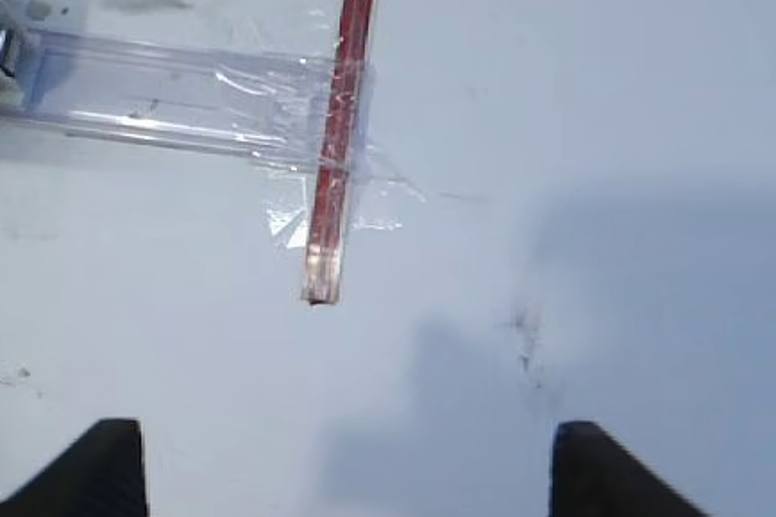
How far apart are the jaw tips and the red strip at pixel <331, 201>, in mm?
It measures 188 mm.

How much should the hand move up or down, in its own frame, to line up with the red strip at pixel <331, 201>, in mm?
You'd move 22 mm down.

